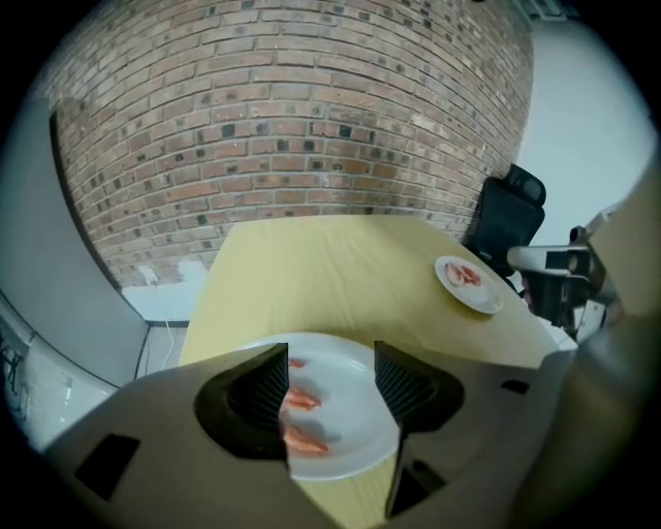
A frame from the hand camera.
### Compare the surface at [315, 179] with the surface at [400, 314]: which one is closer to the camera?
I'd say the surface at [400, 314].

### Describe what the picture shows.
A fisheye view past a gripper's black jaws shows a light wooden table with two white plates holding pinkish-red pieces, in front of a brick wall with a black chair off to the right.

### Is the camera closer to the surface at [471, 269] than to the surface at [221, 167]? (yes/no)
yes

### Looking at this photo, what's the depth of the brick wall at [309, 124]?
About 39.4 centimetres from the camera.

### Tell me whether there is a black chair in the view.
Yes, there is.

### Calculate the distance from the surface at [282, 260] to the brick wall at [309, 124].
46.5 centimetres

